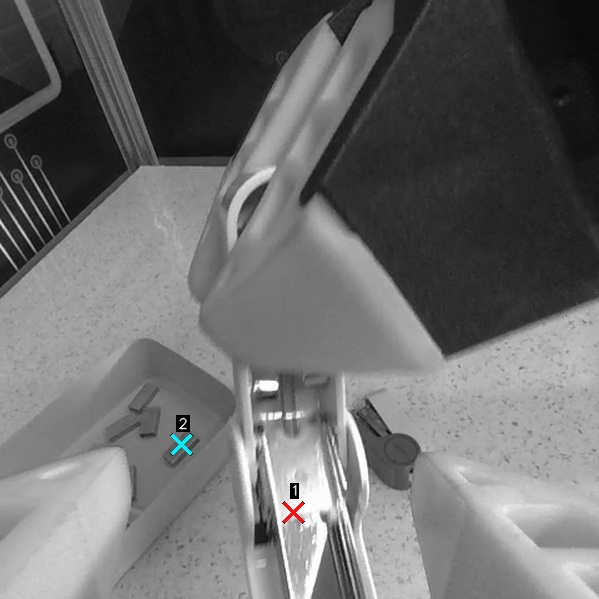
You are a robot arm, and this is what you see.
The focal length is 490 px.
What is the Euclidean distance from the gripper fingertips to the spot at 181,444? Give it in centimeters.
29.0 cm
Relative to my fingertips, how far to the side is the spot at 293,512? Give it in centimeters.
right 0.5 cm
